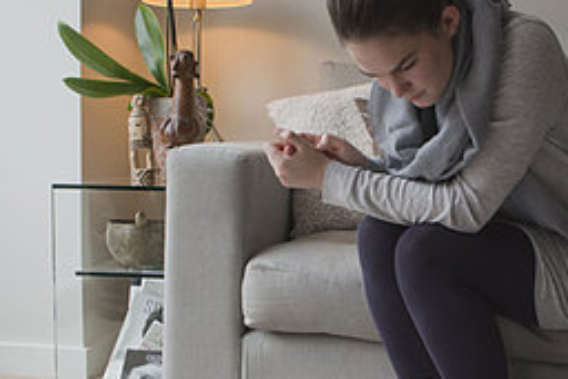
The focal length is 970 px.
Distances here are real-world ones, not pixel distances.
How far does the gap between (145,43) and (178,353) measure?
3.04 feet

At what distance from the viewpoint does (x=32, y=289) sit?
2.60 metres

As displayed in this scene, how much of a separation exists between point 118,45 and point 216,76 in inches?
11.3

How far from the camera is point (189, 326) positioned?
1839 mm

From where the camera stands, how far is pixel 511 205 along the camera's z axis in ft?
5.20

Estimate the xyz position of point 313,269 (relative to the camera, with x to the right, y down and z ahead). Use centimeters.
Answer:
(5, 14, 173)

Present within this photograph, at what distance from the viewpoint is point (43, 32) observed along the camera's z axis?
2578 mm

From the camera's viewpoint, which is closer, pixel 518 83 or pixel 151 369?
pixel 518 83

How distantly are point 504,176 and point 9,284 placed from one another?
157cm

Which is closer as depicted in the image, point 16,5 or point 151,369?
point 151,369

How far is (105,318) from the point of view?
2149 mm

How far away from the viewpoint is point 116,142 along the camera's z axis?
2785 mm

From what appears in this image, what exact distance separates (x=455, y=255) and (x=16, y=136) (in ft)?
4.75

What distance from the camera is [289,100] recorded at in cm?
234

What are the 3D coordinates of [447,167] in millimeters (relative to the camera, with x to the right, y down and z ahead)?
(261, -36, 1533)

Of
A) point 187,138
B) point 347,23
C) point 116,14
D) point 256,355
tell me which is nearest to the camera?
point 347,23

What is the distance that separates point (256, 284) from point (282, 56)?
1.21 metres

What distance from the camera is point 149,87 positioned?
235 cm

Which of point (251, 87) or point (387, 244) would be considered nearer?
point (387, 244)

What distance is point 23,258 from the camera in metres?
2.61

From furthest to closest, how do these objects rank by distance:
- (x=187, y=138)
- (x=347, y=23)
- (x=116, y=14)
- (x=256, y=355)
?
(x=116, y=14)
(x=187, y=138)
(x=256, y=355)
(x=347, y=23)

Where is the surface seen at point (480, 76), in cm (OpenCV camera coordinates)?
(30, -18, 147)

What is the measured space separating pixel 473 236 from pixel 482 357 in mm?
197
